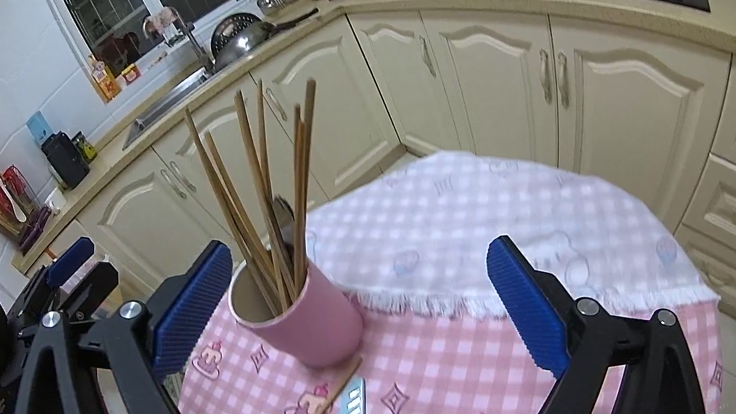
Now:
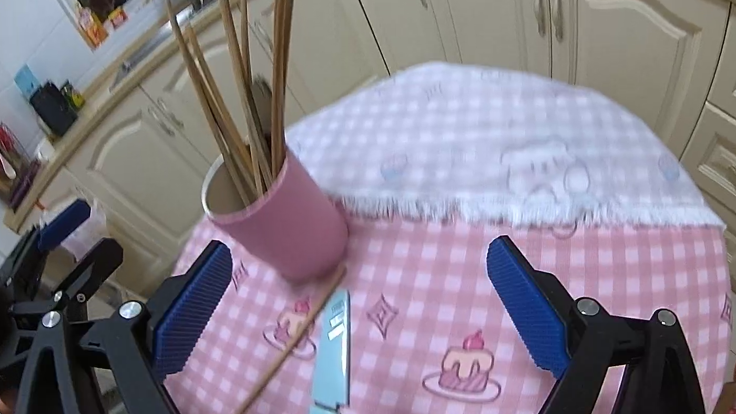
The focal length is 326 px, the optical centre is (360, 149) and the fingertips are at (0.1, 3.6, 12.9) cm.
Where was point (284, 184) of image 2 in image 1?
[306, 295]
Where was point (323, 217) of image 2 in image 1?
[339, 312]
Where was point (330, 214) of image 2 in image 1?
[346, 309]
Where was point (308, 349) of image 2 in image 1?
out of view
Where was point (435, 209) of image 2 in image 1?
[444, 307]
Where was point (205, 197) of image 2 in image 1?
[231, 300]
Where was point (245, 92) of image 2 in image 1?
[267, 208]
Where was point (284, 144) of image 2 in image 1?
[305, 259]
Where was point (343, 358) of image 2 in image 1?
out of view
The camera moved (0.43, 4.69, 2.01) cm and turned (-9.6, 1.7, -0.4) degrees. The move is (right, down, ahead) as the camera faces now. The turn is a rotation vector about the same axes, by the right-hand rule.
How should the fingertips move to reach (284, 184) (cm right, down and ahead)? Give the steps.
Same point in image 1: (306, 295)
Lens distortion: too large to triangulate
Depth by eye: about 21.2 cm
Right of the camera: about -5.1 cm
Down from the camera: about 2.3 cm
From the fingertips = (right, down, depth) - fingertips = (-5.1, 2.3, 21.2) - (0.1, 3.6, 12.9) = (-5.2, -1.3, 8.3) cm
Between the fingers? no
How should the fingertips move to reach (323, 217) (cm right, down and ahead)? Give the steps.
Same point in image 1: (339, 312)
Lens distortion: too large to triangulate
Depth by eye: about 25.5 cm
Right of the camera = (x - centre x) * depth / focal length = (323 - 360) * 25.5 / 326 = -2.9 cm
Down from the camera = (y - centre y) * depth / focal length = (217 - 149) * 25.5 / 326 = 5.3 cm
From the fingertips = (right, down, depth) - fingertips = (-2.9, 5.3, 25.5) - (0.1, 3.6, 12.9) = (-3.0, 1.7, 12.6) cm
Between the fingers? no
